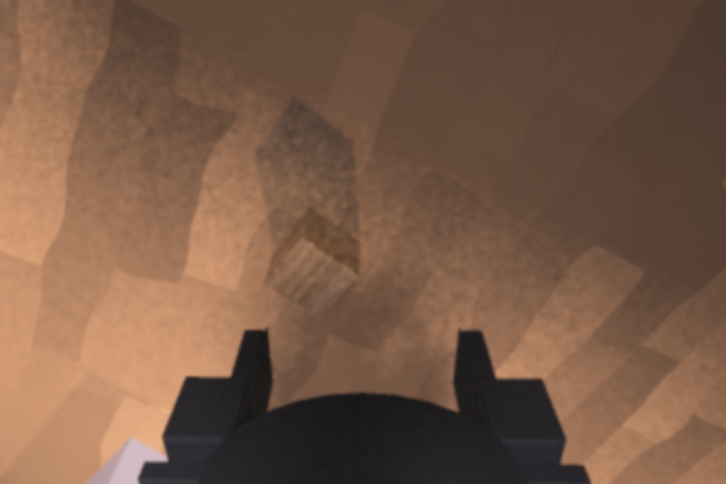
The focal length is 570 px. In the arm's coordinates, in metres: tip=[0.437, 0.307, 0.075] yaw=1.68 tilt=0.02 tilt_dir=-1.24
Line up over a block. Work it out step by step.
Block: at (314, 263)
Spot straight below the gripper: (366, 213)
Gap right in the picture: about -0.022 m
Gap up in the picture: about -0.010 m
Picture right, in the arm's axes = (cos(yaw), sin(yaw)) = (cos(1.68), sin(1.68)) = (-0.109, 0.994)
Picture up, in the arm's axes = (-sin(yaw), cos(yaw)) = (-0.994, -0.109)
Move = gap right * picture right + gap up * picture up = -0.022 * (-0.109, 0.994) + (-0.010) * (-0.994, -0.109) = (0.012, -0.021) m
Target = tip + move = (0.437, 0.307) + (0.012, -0.021) = (0.449, 0.286) m
Distance to move = sqrt(0.012^2 + (-0.021)^2) = 0.024 m
Lined up before moving (within 0.02 m)? 0.024 >= 0.02, so no
